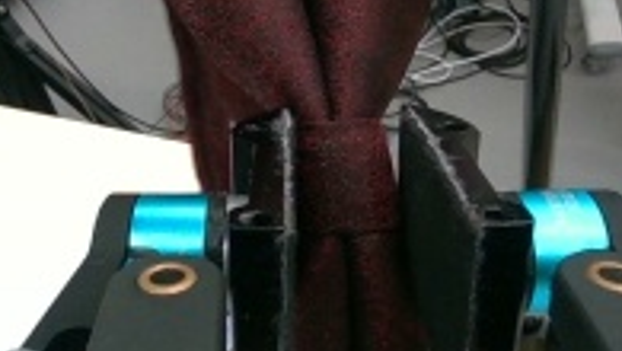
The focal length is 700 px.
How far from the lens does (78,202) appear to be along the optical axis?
1.167ft

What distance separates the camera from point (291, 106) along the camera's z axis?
0.117 metres

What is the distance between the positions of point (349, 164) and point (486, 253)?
3.6 cm

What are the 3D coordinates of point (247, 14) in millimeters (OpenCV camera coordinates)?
(-11, -27, 114)

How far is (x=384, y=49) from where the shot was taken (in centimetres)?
11.9

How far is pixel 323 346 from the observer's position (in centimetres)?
10.0

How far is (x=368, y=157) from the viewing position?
0.112 metres

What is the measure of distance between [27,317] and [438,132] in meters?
0.254

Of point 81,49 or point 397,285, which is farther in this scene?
point 81,49

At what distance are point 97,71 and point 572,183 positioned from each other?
1163 millimetres

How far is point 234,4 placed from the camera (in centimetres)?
11.4

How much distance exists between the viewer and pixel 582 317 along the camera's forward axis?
0.065 meters

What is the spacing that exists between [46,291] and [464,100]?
4.008ft

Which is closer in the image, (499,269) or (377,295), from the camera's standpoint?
(499,269)

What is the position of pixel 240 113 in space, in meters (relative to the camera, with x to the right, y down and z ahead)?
(-0.013, -0.012, 0.129)

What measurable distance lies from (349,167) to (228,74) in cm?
3.1

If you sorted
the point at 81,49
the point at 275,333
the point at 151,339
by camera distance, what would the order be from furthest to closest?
the point at 81,49 > the point at 275,333 > the point at 151,339

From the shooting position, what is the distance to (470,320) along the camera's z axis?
0.082 meters

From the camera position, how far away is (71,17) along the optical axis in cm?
200.1

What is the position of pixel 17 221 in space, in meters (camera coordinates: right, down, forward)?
(-0.151, 0.024, 0.351)

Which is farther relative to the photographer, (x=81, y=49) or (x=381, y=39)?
(x=81, y=49)

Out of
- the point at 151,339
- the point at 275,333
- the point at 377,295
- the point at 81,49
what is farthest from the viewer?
the point at 81,49

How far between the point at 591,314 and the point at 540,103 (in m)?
0.111
